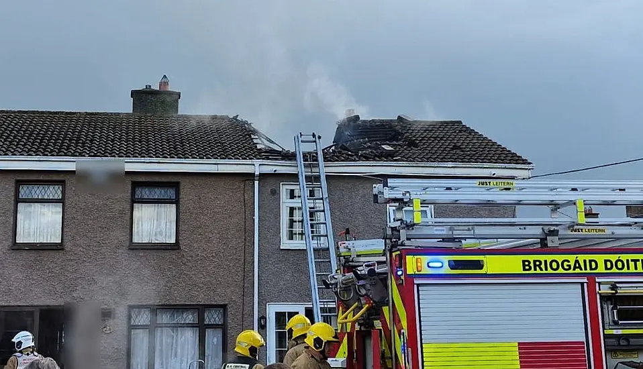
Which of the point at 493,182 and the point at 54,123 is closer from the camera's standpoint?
the point at 493,182

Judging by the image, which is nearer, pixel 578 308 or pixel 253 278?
pixel 578 308

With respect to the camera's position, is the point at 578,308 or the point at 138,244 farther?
the point at 138,244

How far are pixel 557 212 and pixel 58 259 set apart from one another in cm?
1021

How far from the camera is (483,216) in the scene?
48.8 ft

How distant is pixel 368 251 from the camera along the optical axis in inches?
289

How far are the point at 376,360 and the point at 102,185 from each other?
9.38 meters

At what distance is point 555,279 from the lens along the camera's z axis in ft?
19.5

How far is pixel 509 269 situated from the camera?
590 centimetres

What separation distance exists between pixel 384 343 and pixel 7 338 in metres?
9.71

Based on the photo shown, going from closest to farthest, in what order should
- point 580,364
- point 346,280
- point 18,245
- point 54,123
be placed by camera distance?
point 580,364, point 346,280, point 18,245, point 54,123

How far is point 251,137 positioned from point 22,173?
15.0ft

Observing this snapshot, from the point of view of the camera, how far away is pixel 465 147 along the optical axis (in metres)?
16.5

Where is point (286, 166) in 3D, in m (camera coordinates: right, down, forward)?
(-0.65, -0.34, 14.75)

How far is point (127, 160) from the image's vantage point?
14.4 metres

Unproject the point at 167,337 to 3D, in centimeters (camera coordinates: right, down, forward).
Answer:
(-275, 273, 1423)

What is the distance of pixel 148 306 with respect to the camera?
1419 cm

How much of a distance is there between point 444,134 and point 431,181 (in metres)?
11.7

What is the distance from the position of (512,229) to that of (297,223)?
8.88 m

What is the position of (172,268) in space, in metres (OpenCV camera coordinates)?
(-2.68, 1.52, 14.37)

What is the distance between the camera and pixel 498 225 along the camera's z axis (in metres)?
6.18

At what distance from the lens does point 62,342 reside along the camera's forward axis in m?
13.8

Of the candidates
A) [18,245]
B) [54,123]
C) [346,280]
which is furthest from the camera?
[54,123]
